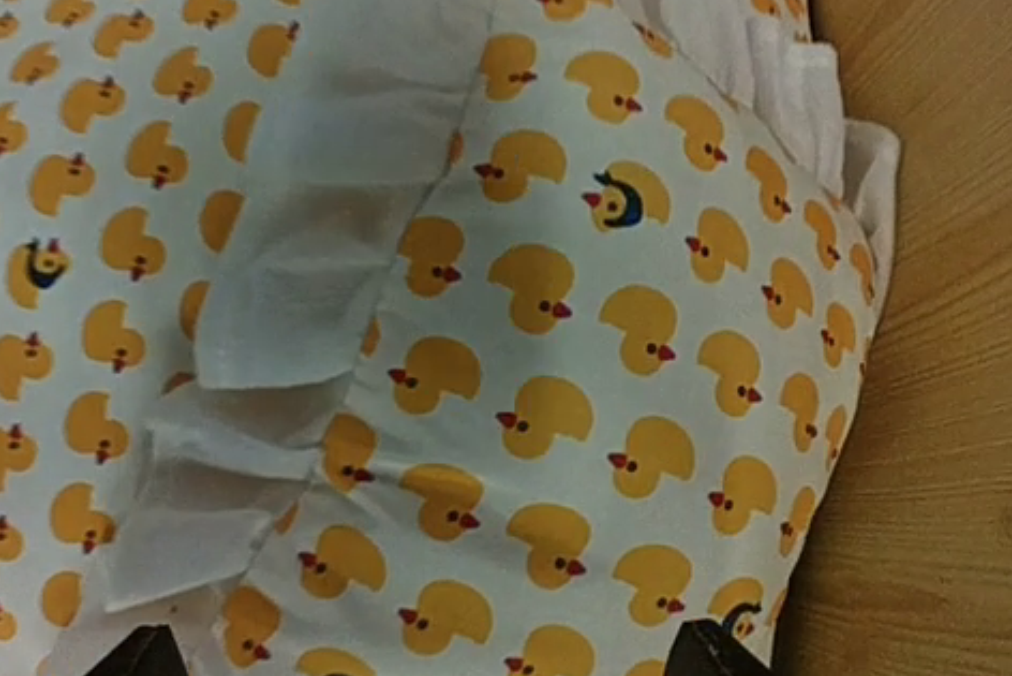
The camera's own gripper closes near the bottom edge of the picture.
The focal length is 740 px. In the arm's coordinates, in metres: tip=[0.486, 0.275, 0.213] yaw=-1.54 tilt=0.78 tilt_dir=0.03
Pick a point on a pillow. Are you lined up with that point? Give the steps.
Pillow: at (575, 378)
Where the gripper would land if lowered vertically: (427, 630)
Offset right in the image ≈ 0.029 m
Offset up in the image ≈ 0.048 m
Image right, in the arm's axes = (cos(yaw), sin(yaw)) = (cos(-1.54), sin(-1.54)) = (0.031, -1.000)
Image up, in the arm's axes = (-sin(yaw), cos(yaw)) = (1.000, 0.031)
Move = offset right * image right + offset up * image up = 0.029 * (0.031, -1.000) + 0.048 * (1.000, 0.031) = (0.049, -0.028) m
New position = tip + move = (0.486, 0.275) + (0.049, -0.028) = (0.535, 0.247) m
Distance to move = sqrt(0.049^2 + (-0.028)^2) = 0.056 m
Lined up (within 0.02 m)? 0.056 >= 0.02, so no
